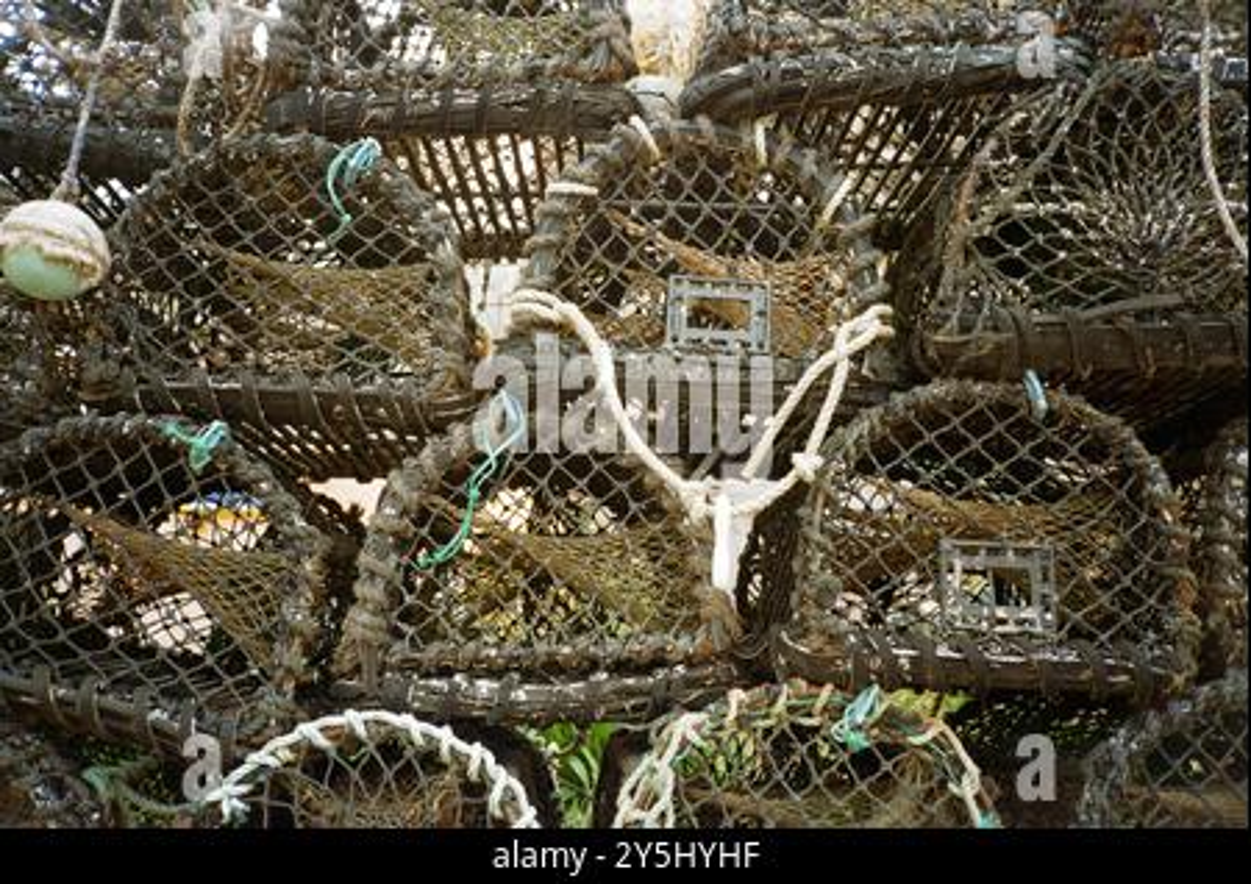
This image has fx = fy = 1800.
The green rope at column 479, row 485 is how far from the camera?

It's about 2.04 meters away.

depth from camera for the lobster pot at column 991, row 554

The depth is 1.98 meters.

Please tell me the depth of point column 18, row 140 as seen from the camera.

Point column 18, row 140 sits about 2.22 meters away.

